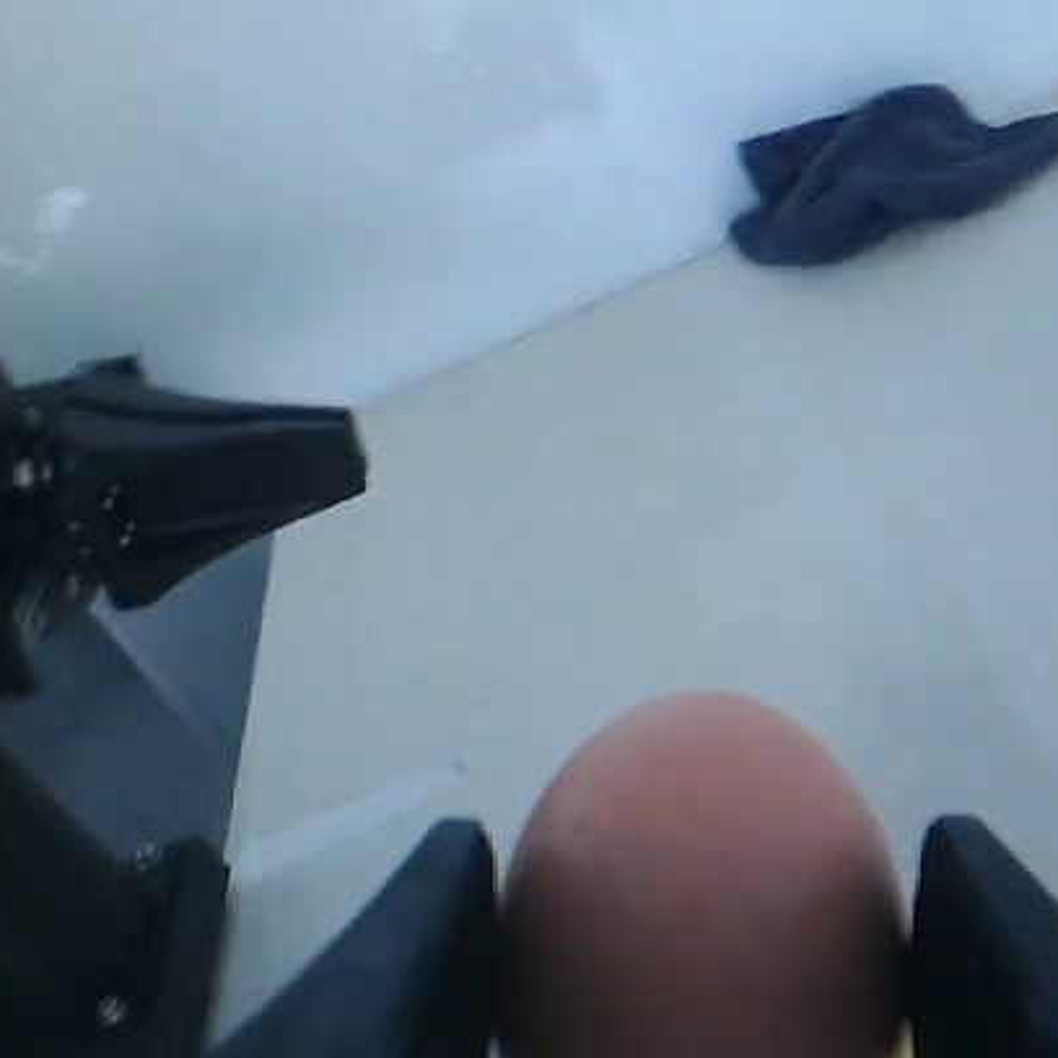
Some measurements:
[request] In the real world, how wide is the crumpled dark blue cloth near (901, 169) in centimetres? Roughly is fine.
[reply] 8
